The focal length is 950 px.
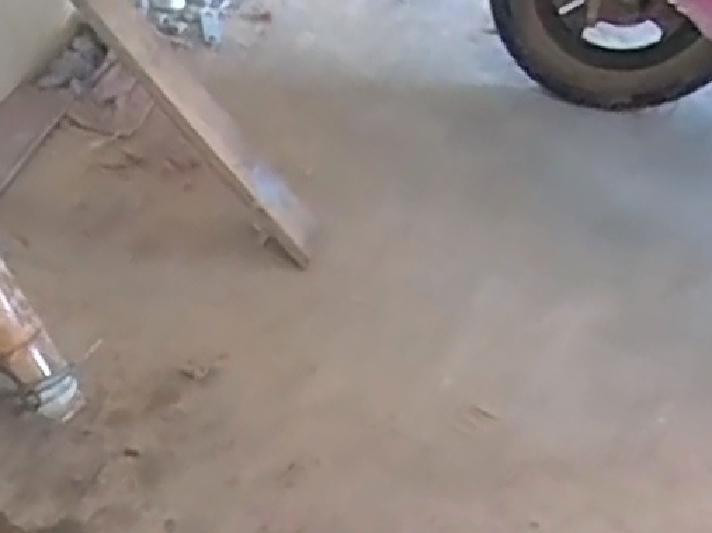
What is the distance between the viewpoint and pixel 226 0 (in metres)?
2.025

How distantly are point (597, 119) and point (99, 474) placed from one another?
1145 millimetres

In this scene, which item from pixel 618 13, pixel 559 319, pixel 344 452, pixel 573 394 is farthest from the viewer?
pixel 618 13

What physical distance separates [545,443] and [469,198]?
1.526 ft

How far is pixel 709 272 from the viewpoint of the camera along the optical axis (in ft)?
4.561

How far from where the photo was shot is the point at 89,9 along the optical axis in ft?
3.755

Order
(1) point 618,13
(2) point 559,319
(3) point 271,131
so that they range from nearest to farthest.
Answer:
(2) point 559,319 → (3) point 271,131 → (1) point 618,13

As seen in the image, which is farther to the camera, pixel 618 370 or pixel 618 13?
pixel 618 13

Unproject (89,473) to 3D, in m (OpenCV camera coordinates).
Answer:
(-0.284, 0.220, 0.996)

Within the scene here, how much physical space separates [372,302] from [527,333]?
20.6 cm

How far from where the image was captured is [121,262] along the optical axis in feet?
4.228

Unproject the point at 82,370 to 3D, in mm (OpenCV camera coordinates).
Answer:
(-321, 123, 1098)

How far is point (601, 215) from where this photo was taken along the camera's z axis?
4.943 ft

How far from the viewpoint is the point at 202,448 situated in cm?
103.6

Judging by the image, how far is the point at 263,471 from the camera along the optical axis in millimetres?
1018

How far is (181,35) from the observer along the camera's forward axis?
1.864 meters

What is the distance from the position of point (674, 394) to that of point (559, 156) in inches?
21.92

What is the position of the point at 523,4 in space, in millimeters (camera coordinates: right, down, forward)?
(286, -449, 1646)

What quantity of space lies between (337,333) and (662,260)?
1.738 feet

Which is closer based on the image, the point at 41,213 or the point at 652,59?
the point at 41,213

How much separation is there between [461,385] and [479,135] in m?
0.583

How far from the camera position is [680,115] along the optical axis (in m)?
1.832

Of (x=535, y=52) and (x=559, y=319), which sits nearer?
(x=559, y=319)
